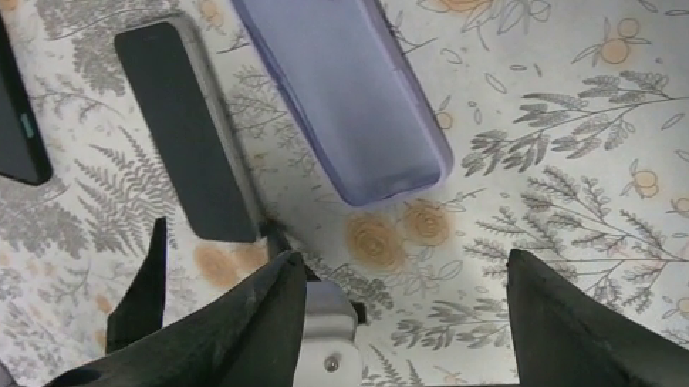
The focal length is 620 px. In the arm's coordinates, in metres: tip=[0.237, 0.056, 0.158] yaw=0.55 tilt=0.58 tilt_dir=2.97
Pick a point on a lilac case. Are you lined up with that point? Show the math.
Lilac case: pixel (307, 9)
Spot straight below the gripper: (563, 74)
Gap right in the image ≈ -0.131 m
Gap up in the image ≈ 0.017 m
Image right, in the arm's axes = (cos(yaw), sin(yaw)) = (cos(0.55), sin(0.55)) = (0.853, 0.523)
Image up, in the arm's axes = (-sin(yaw), cos(yaw)) = (-0.523, 0.853)
Move = gap right × image right + gap up × image up = -0.131 × (0.853, 0.523) + 0.017 × (-0.523, 0.853) = (-0.121, -0.054) m
Target = tip + move = (0.237, 0.056) + (-0.121, -0.054) = (0.116, 0.002) m
Length of the move = √((-0.121)² + (-0.054)²) = 0.133 m
Lined up (within 0.02 m)? 0.133 ≥ 0.02, so no
